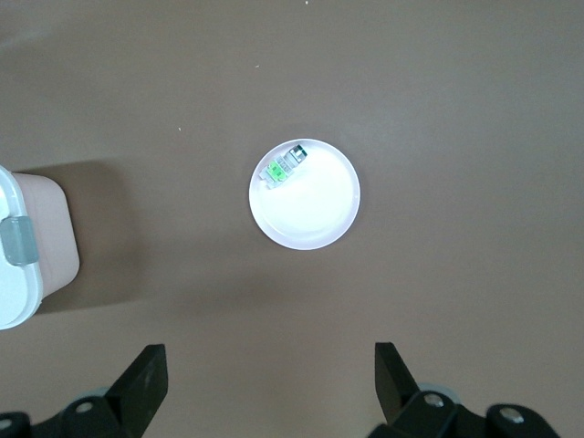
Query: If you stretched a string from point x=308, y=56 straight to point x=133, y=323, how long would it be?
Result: about 0.561 m
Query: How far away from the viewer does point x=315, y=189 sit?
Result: about 0.599 m
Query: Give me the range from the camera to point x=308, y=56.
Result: about 0.578 m
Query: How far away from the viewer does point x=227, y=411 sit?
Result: about 0.654 m
